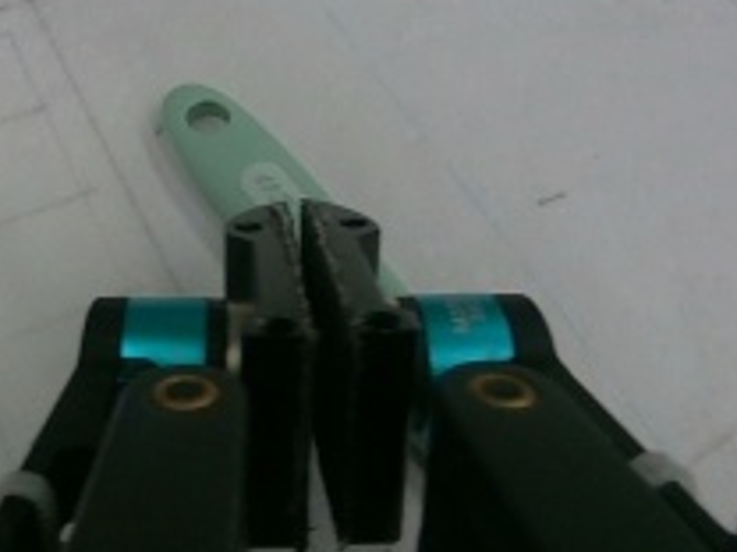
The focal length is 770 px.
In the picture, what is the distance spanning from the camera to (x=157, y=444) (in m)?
0.056

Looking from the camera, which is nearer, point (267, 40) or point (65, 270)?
point (65, 270)

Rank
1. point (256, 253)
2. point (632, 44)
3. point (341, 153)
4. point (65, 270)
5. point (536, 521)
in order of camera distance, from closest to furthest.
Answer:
point (536, 521), point (256, 253), point (65, 270), point (341, 153), point (632, 44)

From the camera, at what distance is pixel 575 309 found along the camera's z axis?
0.124 meters

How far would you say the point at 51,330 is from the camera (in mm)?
105

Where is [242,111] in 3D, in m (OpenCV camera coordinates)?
(-0.021, -0.027, 0.125)

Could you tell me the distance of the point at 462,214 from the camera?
0.422 ft

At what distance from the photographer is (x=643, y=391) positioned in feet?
0.391

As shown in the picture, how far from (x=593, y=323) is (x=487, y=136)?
0.037m

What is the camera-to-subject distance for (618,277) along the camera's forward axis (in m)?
0.128

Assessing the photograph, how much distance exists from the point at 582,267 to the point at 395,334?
0.212 ft

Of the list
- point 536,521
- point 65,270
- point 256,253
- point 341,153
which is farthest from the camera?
point 341,153

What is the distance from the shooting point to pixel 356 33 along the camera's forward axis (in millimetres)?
144

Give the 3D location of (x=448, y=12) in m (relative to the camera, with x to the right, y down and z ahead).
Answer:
(0.015, -0.051, 0.151)

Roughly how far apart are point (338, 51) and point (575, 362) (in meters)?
0.068

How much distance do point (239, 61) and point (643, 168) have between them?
71 millimetres

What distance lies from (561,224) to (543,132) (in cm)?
1.9

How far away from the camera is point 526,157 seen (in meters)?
0.137

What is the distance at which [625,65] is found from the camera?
0.152 meters

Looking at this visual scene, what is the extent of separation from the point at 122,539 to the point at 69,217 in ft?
0.255

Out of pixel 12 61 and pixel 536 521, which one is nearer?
pixel 536 521

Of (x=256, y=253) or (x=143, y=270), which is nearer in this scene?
(x=256, y=253)

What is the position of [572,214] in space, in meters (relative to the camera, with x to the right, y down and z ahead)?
(0.032, -0.010, 0.133)
